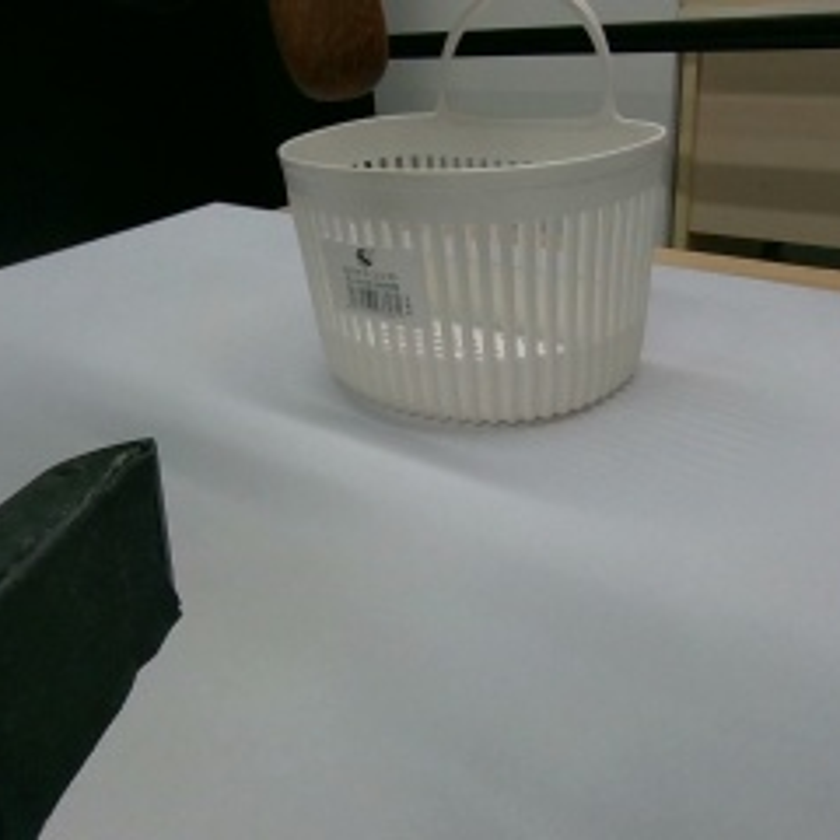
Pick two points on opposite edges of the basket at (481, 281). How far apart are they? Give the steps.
Real size ≈ 14.9 cm
Edge pixels: (288, 211), (663, 211)
Size in the image = 663 - 288 = 375 px
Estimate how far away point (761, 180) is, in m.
1.380
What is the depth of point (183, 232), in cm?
61.3
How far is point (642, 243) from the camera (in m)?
0.294
